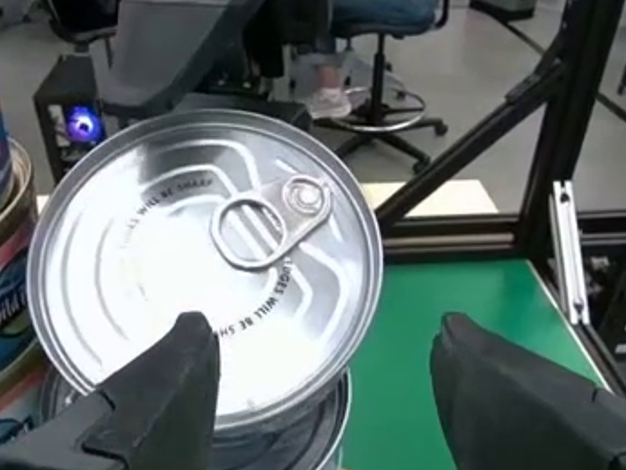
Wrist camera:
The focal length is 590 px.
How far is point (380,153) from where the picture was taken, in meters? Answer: around 2.689 meters
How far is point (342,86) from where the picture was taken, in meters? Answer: around 2.759 meters
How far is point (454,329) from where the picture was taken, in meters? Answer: around 0.098 meters
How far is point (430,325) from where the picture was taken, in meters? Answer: around 0.622 meters
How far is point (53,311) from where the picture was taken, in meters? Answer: around 0.126 meters
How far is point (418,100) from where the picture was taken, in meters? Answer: around 3.049 meters
